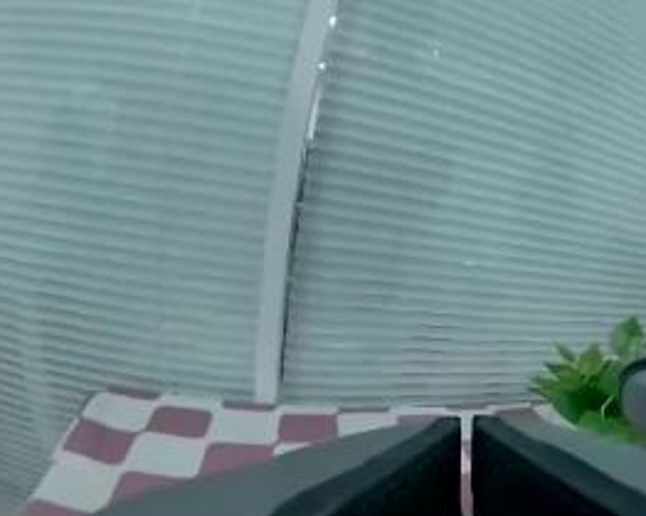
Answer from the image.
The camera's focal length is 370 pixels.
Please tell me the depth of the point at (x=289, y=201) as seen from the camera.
Approx. 50.9cm
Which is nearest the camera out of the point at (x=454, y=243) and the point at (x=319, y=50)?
The point at (x=319, y=50)
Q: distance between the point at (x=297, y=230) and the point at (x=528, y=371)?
Approx. 49.2cm
